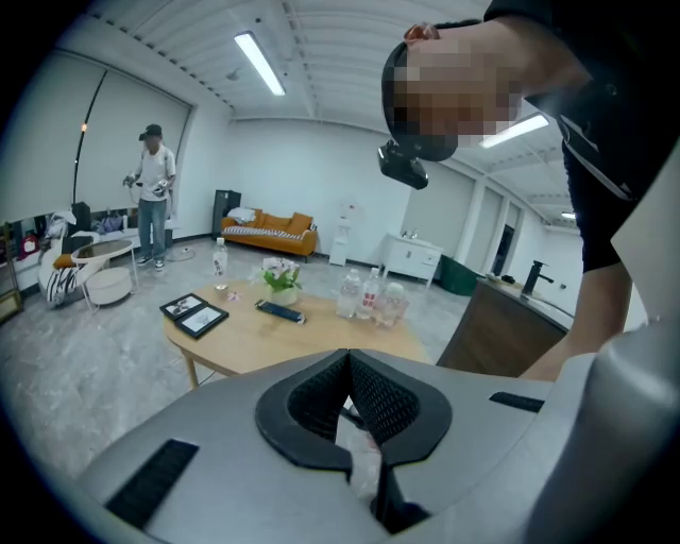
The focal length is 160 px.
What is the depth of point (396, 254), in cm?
276.8
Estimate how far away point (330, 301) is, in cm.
76.2
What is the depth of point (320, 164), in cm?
270.4
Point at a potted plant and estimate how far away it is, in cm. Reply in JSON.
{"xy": [279, 272], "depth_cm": 59.3}
